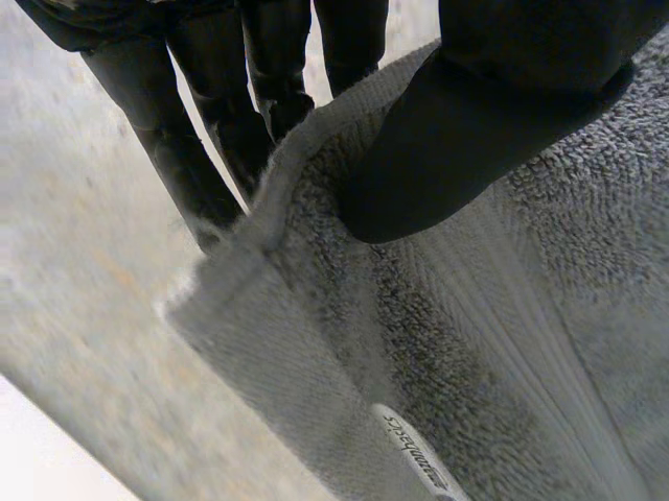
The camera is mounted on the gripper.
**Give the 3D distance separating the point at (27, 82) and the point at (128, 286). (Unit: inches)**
Roughly 14.9 inches in a straight line.

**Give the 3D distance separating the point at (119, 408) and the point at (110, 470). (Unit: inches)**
Roughly 3.6 inches in a straight line.

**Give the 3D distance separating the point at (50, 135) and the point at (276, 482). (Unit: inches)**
Roughly 26.7 inches in a straight line.

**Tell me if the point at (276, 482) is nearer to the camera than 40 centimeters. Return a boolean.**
False

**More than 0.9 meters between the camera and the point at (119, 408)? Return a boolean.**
False

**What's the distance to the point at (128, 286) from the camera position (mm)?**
About 661 millimeters from the camera.

